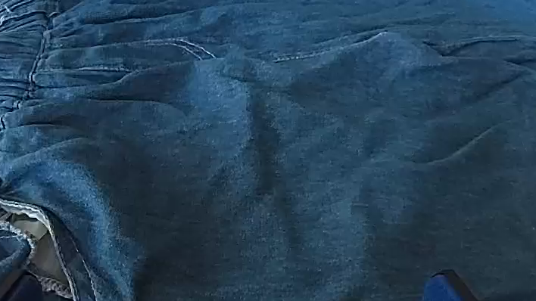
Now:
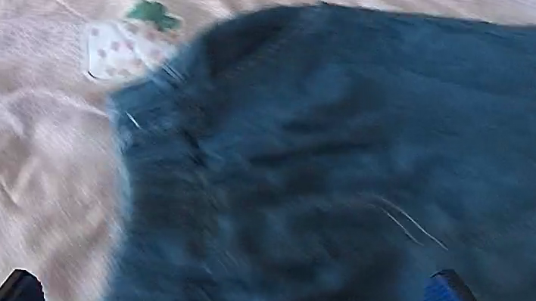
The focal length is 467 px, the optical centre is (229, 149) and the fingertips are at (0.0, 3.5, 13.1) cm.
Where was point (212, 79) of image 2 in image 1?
out of view
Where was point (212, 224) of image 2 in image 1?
[44, 55]
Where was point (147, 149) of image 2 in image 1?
[13, 24]
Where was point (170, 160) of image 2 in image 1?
[27, 27]
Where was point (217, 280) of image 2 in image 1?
[38, 82]
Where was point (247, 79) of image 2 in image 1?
out of view
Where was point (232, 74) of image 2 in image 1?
out of view
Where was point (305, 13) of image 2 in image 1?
out of view
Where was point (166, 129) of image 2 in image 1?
[29, 12]
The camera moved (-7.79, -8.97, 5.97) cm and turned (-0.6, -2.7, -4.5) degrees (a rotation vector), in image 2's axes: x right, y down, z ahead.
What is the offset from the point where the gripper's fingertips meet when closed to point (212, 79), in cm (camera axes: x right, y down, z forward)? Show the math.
Same point in image 1: out of view, so can't triangulate
Depth by eye: about 23.1 cm
Right of the camera = (x - centre x) * depth / focal length = (212 - 229) * 23.1 / 467 = -0.8 cm
Down from the camera = (y - centre y) * depth / focal length = (79 - 149) * 23.1 / 467 = -3.5 cm
Offset = (right, down, depth) - fingertips = (-0.8, -3.5, 23.1) - (0.0, 3.5, 13.1) = (-0.8, -7.0, 10.0) cm
Is that point where the fingertips would close? no
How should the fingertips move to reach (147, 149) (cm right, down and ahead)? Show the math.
Same point in image 1: (13, 24)
Lens distortion: too large to triangulate
Depth by eye: about 20.4 cm
Right of the camera = (x - centre x) * depth / focal length = (147 - 229) * 20.4 / 467 = -3.6 cm
Down from the camera = (y - centre y) * depth / focal length = (149 - 149) * 20.4 / 467 = 0.0 cm
Offset = (right, down, depth) - fingertips = (-3.6, 0.0, 20.4) - (0.0, 3.5, 13.1) = (-3.6, -3.5, 7.3) cm
Is that point where the fingertips would close? no
